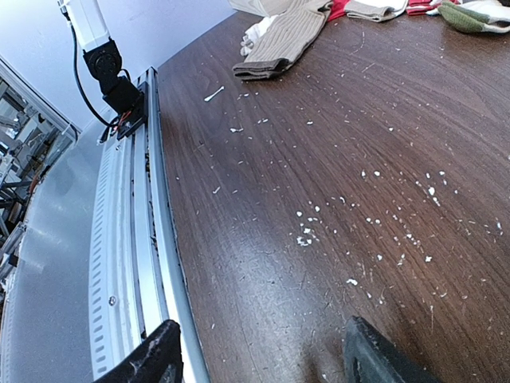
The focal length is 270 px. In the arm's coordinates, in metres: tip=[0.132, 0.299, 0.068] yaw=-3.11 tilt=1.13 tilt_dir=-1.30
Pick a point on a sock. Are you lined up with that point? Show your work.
Sock: pixel (378, 11)
Spot straight below the gripper: (311, 343)
Error right in the picture ≈ 0.149 m
Error up in the picture ≈ 0.322 m
Picture right, in the arm's axes = (cos(yaw), sin(yaw)) = (cos(-3.11), sin(-3.11)) = (-1.000, -0.032)
Picture up, in the arm's axes = (-sin(yaw), cos(yaw)) = (0.032, -1.000)
Move = error right × picture right + error up × picture up = 0.149 × (-1.000, -0.032) + 0.322 × (0.032, -1.000) = (-0.139, -0.327) m
Goal = tip + move = (0.132, 0.299) + (-0.139, -0.327) = (-0.007, -0.028) m
Length of the move = √((-0.139)² + (-0.327)²) = 0.355 m
Lined up (within 0.02 m)? 0.355 ≥ 0.02, so no
